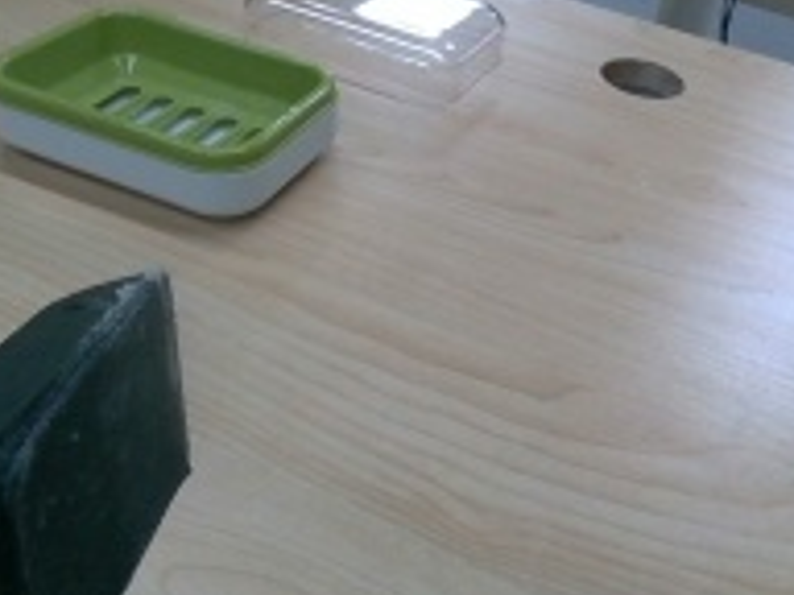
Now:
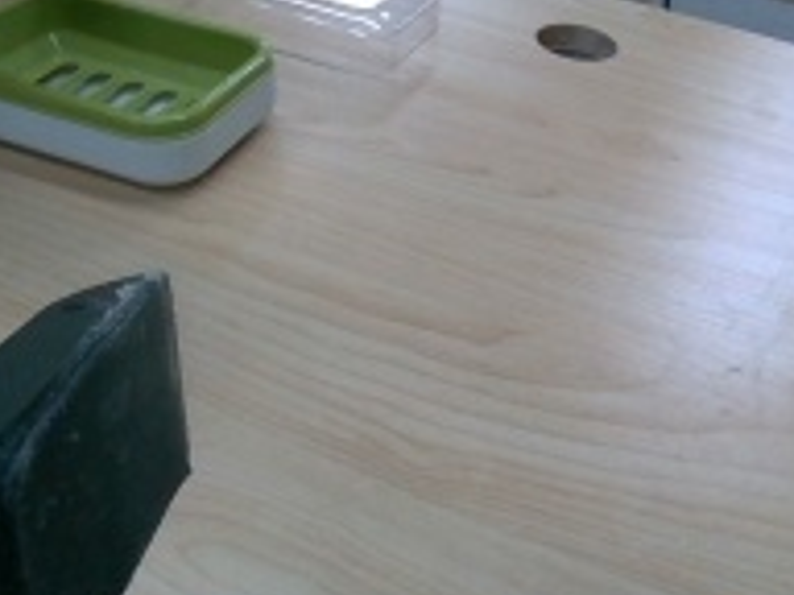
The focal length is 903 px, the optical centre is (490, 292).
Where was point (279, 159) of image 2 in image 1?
[338, 193]
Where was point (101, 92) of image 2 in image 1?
[161, 118]
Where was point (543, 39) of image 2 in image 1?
[608, 74]
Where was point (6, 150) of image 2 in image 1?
[65, 174]
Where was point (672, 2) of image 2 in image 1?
[729, 33]
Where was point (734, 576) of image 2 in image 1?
out of view
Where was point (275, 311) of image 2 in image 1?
[329, 355]
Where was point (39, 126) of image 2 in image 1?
[99, 152]
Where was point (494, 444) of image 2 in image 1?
[553, 509]
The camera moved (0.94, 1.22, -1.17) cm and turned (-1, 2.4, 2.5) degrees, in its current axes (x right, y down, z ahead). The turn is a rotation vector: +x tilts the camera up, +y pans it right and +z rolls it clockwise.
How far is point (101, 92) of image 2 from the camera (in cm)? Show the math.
In image 1: (161, 118)
Lens distortion: small
Without the rotation = (161, 118) rotated by (1, -2.4, -2.5) degrees = (108, 114)
Disparity in y = 114 - 92 = 22 px
Pixels from centre = 114 - 292 = -178 px
Depth = (focal length · move down - pixels from centre · move ahead) / disparity = (903 · 1.22 - (-178) · (-1.17)) / 22 = (1101.66 - 208.26) / 22 = 893.4 / 22 = 40.6 cm
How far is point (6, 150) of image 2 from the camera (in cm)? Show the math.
In image 1: (65, 174)
Lens distortion: small
Without the rotation = (65, 174) rotated by (1, -2.4, -2.5) degrees = (12, 175)
Disparity in y = 175 - 150 = 25 px
Pixels from centre = 175 - 292 = -117 px
Depth = (focal length · move down - pixels from centre · move ahead) / disparity = (903 · 1.22 - (-117) · (-1.17)) / 25 = (1101.66 - 136.89) / 25 = 964.77 / 25 = 38.6 cm
